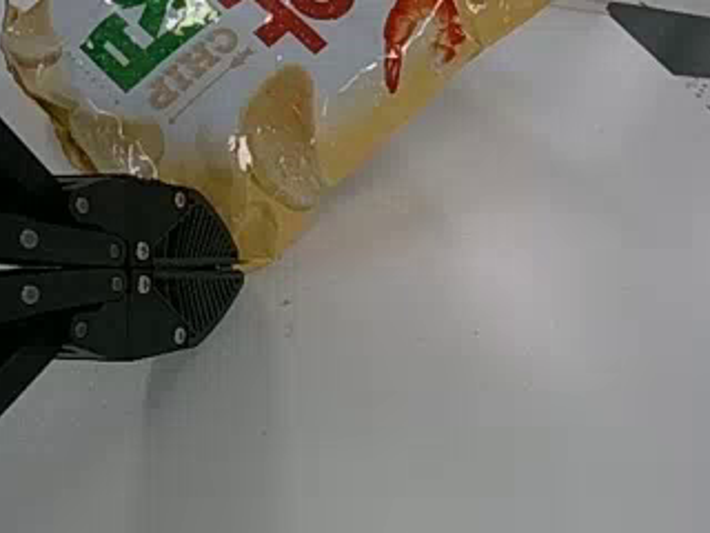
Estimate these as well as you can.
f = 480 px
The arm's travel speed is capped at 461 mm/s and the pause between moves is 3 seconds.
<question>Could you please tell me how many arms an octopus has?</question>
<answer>Eight</answer>
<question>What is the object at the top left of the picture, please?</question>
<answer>A bag of chips</answer>
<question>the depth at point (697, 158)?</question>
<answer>33.8 centimeters</answer>
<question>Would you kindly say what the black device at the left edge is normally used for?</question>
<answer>Gripping and holding objects</answer>
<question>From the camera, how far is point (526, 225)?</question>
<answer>25.9 centimeters</answer>
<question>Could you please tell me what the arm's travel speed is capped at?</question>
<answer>461 mm/s</answer>
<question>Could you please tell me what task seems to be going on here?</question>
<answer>Gripping a bag by its corner</answer>
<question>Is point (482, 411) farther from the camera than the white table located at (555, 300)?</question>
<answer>No</answer>
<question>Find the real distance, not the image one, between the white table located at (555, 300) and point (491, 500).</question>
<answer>10.3 centimeters</answer>
